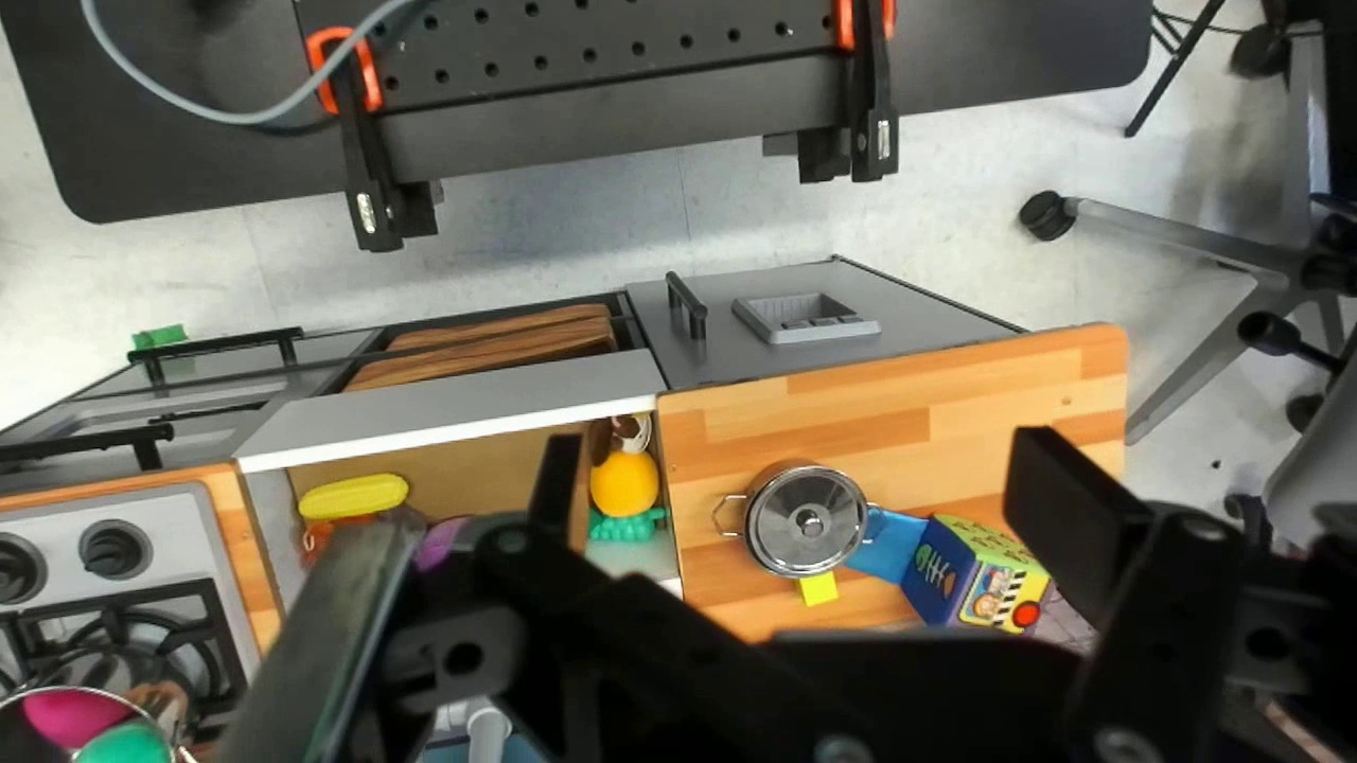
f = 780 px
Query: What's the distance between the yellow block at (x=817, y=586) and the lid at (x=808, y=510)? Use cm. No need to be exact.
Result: Around 8 centimeters.
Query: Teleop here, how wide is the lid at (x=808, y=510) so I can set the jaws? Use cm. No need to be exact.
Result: About 10 centimeters across.
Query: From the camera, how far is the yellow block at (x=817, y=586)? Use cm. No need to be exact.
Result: 67 centimeters or so.
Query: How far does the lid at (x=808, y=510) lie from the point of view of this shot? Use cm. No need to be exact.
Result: Its depth is about 64 centimeters.
